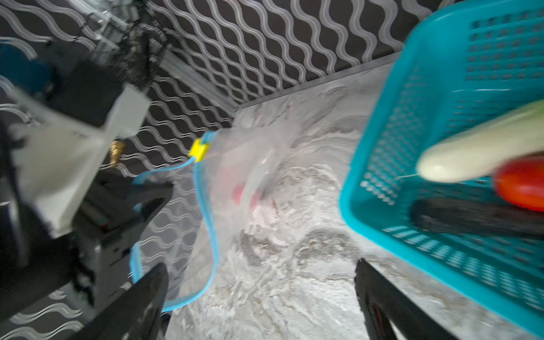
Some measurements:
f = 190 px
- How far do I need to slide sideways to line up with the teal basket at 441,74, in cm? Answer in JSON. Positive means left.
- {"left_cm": -25}
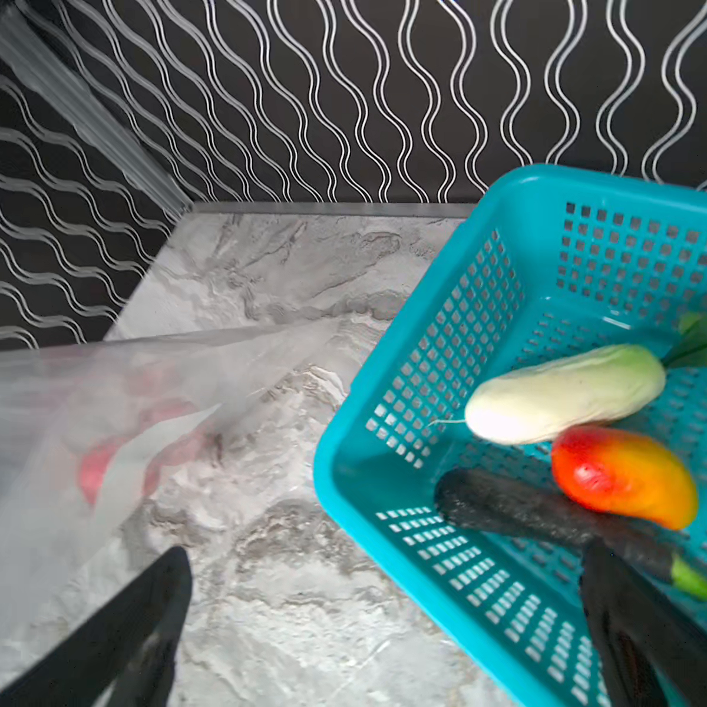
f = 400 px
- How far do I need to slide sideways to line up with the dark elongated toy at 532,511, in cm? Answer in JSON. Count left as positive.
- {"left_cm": -9}
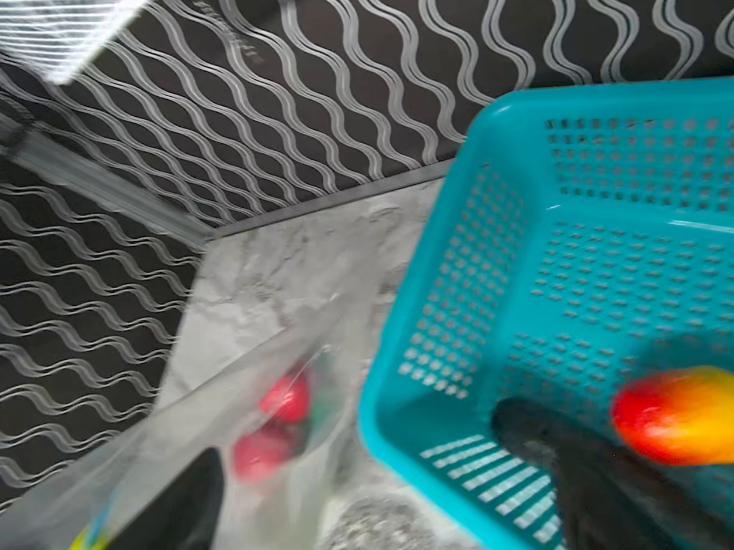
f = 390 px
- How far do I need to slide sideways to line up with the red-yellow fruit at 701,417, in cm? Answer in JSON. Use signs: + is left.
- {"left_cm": -17}
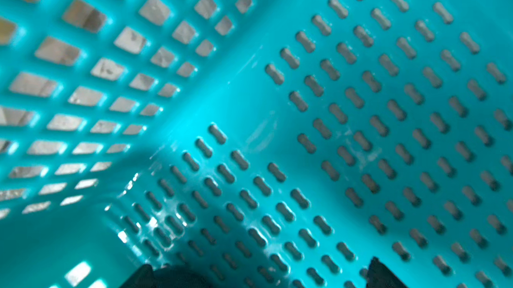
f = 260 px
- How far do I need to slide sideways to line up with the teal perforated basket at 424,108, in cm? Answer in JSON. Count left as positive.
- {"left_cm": -7}
